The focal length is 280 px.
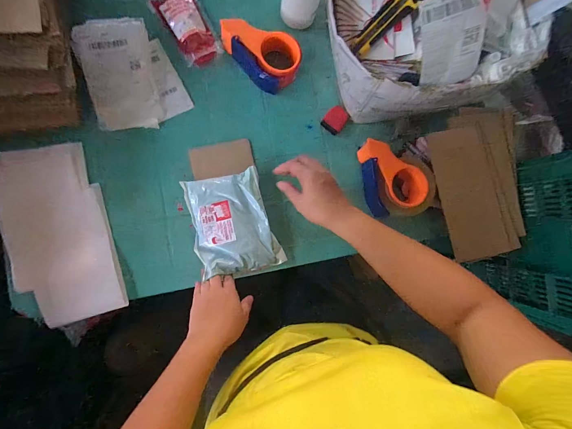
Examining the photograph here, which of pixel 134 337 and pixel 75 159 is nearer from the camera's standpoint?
pixel 75 159

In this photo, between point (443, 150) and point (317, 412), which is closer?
point (317, 412)

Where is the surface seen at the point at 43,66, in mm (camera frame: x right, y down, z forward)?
(-367, -226, 435)

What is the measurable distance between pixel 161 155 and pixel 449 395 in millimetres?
545

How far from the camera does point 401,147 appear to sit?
1.920 ft

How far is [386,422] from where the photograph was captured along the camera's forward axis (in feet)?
0.619

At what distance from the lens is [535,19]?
451mm

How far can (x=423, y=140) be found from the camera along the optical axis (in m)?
0.582

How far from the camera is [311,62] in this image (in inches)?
22.86

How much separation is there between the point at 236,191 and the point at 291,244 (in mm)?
149

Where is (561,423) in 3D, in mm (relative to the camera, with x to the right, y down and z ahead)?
(154, 116, 157)

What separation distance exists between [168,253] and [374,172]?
1.363 feet

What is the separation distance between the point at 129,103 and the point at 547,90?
3.027 ft

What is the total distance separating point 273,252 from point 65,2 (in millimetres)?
576

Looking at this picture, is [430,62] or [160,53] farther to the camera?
[160,53]

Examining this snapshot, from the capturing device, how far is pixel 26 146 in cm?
51.1

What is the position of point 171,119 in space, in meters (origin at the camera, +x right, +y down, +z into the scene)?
(-0.219, -0.185, 0.547)

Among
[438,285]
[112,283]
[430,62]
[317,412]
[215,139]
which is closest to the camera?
[317,412]

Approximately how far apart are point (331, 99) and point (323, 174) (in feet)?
0.787

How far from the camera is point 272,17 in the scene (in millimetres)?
574

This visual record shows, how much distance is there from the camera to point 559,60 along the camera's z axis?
1.978 feet

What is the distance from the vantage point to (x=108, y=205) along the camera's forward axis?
52.6 cm

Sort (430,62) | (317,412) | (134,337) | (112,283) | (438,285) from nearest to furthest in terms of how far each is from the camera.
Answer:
(317,412), (438,285), (430,62), (112,283), (134,337)
